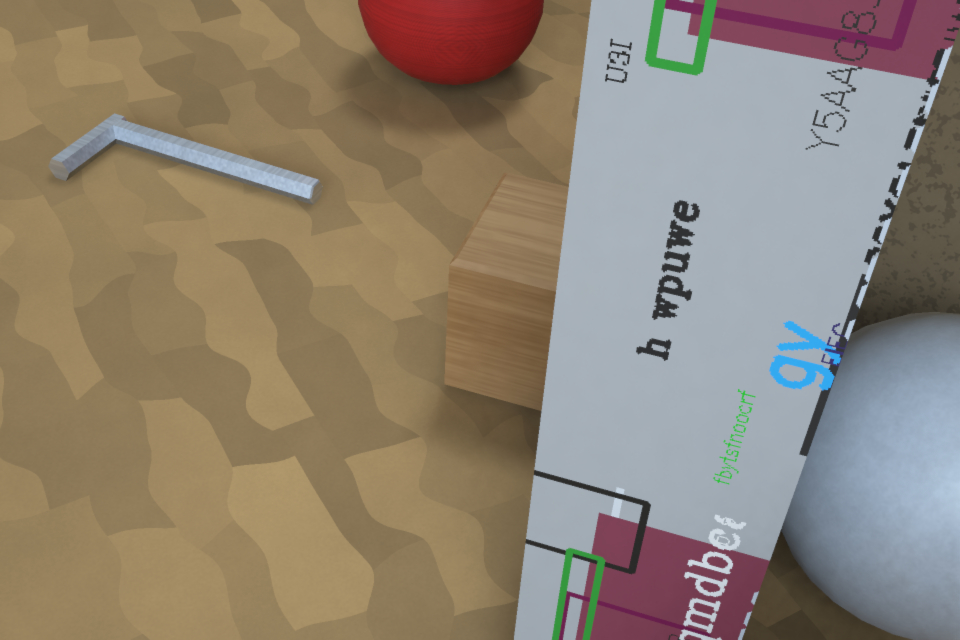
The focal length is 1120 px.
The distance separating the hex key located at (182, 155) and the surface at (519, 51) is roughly 12.1 cm.
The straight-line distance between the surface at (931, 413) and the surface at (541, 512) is 7.6 cm.
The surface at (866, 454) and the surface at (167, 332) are 18.2 cm apart.
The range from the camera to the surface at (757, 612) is 24.2 cm.
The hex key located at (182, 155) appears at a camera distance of 35.7 cm.
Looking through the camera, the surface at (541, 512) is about 18.1 cm away.
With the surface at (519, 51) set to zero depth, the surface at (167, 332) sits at -9.0 cm.
